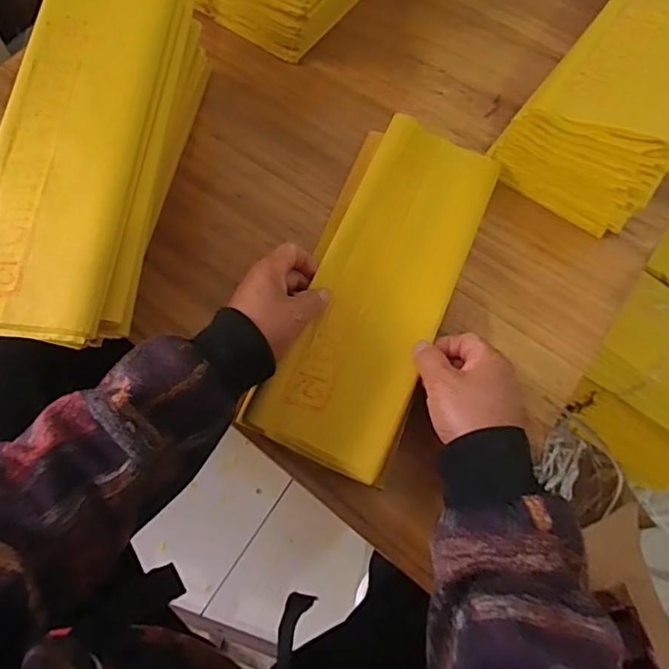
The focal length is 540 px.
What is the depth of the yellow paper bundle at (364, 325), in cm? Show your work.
Endpoints: (448, 140), (305, 457)
True size ≈ 30.0 cm
Size in the image = √((448 − 305)² + (457 − 140)²) = 348 px
Depth = focal length × true size ÷ size in the image = 540 × 30.0 ÷ 348 = 46.6 cm
